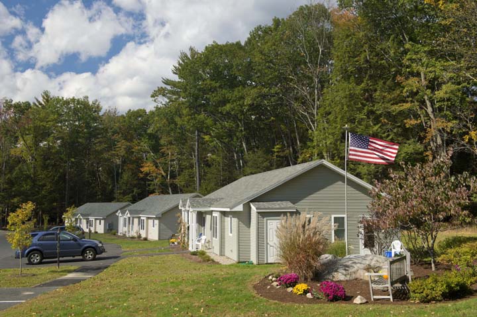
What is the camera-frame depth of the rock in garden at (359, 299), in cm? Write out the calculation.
Edge pixels: (352, 301), (367, 301)
Actual span across the line of sight ~ 37.2 cm
Span in the image = 367 - 352 = 15 px
Focal length ~ 440 px
Depth = focal length * actual span / span in the image = 440 * 37.2 / 15 = 1091.2 cm
